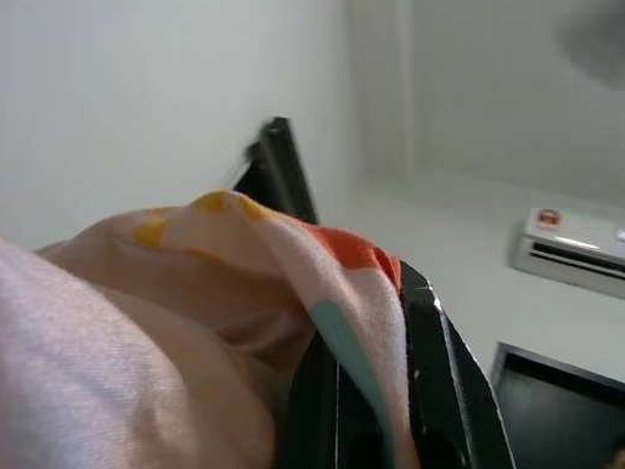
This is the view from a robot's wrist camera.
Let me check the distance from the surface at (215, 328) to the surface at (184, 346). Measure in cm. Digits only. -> 1.4
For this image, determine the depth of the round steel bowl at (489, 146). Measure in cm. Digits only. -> Not in view
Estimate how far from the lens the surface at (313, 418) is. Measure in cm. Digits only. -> 6.5
